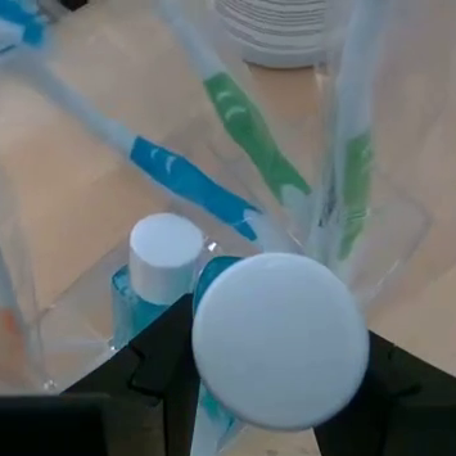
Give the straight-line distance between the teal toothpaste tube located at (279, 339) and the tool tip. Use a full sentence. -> The straight-line distance between the gripper tips and the teal toothpaste tube located at (279, 339) is 0.043 meters.
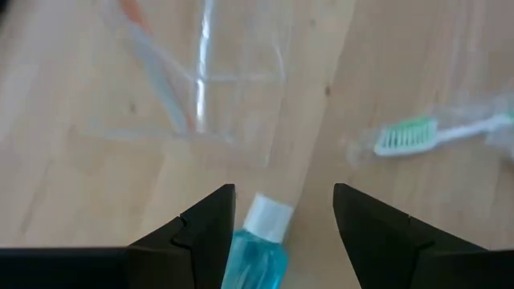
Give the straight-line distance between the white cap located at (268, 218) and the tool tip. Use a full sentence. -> The straight-line distance between the gripper tips and the white cap located at (268, 218) is 0.047 meters.
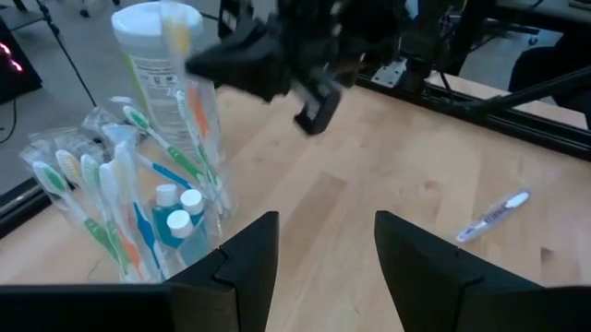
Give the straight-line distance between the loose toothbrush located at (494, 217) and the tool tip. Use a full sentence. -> The straight-line distance between the gripper tips and the loose toothbrush located at (494, 217) is 0.443 meters.
